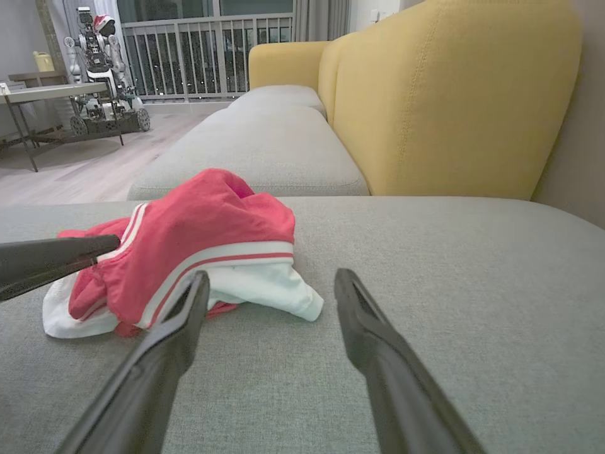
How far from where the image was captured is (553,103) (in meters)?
0.60

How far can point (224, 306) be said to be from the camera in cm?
26.0

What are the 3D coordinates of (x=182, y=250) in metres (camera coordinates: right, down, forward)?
(-0.089, 0.017, 0.221)

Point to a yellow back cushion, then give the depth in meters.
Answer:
(449, 95), 0.596 meters

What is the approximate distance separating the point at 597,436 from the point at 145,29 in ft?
15.71

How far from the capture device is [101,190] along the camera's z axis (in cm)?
156.7

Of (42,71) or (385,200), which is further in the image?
(42,71)

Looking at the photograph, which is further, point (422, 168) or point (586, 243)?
point (422, 168)

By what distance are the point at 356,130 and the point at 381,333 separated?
94.6 centimetres

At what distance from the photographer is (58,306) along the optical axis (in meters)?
0.25

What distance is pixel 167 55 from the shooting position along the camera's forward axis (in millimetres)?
3826

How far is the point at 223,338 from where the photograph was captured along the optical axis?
0.24m

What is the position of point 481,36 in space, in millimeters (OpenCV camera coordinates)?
(293, -313, 559)

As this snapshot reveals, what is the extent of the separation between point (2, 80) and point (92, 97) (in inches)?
28.66

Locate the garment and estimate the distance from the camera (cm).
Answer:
(202, 233), 22.5 cm

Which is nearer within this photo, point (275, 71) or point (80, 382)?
point (80, 382)

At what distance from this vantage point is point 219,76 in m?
3.95

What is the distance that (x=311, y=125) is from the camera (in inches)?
45.28

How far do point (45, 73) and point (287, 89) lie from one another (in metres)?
2.12

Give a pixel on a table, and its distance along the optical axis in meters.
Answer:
(46,93), 1.800 meters
